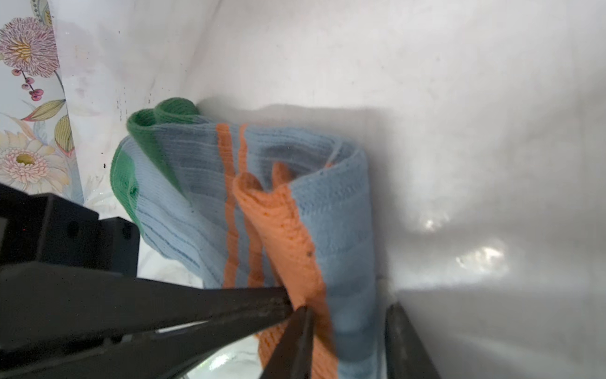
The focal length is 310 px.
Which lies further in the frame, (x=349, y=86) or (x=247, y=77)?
(x=247, y=77)

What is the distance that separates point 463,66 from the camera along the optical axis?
0.062 metres

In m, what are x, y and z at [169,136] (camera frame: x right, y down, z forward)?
(-0.062, -0.025, 0.157)

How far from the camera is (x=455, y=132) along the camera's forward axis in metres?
0.068

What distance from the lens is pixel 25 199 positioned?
129mm

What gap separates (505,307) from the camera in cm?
7.1

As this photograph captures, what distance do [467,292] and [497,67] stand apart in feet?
0.171

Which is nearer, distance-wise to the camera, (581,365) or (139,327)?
(581,365)

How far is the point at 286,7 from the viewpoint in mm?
100

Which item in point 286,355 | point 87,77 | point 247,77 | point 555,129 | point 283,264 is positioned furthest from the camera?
point 87,77

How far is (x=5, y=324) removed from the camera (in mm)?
97

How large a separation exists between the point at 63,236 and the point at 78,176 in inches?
24.68

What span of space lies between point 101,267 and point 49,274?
50 millimetres

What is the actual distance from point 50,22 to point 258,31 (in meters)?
0.666

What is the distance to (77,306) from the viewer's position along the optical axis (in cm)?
10.2

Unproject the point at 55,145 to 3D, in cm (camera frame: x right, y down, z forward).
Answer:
(-44.8, -8.1, 63.8)

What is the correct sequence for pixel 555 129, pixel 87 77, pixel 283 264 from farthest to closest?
pixel 87 77, pixel 283 264, pixel 555 129

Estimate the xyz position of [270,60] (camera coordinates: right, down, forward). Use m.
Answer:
(-0.011, -0.045, 0.114)

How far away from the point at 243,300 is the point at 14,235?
0.281ft

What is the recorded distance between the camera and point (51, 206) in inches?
5.25

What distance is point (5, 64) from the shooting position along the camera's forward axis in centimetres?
57.1

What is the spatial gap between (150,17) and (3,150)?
573 millimetres
